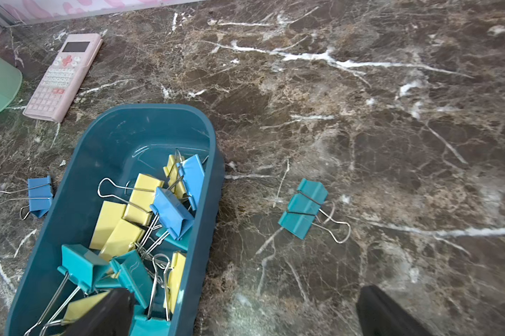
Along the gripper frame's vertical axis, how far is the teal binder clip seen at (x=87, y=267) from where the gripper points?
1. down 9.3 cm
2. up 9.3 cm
1
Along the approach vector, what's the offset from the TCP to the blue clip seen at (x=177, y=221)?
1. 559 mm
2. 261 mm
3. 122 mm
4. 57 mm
3
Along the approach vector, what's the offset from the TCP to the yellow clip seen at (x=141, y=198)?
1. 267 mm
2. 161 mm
2
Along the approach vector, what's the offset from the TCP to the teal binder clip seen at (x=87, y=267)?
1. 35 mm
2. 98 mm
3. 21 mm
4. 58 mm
2
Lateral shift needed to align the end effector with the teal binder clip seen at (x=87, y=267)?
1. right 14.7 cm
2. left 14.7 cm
2
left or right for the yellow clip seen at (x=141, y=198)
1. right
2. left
2
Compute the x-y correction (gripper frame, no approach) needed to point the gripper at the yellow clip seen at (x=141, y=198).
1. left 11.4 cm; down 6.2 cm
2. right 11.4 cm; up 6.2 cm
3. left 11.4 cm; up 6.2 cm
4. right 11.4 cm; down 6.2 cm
1
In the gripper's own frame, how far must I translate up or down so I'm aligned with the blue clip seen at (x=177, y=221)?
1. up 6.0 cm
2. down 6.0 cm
2
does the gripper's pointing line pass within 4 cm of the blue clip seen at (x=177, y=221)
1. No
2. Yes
1
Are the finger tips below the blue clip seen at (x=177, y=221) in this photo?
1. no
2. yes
2
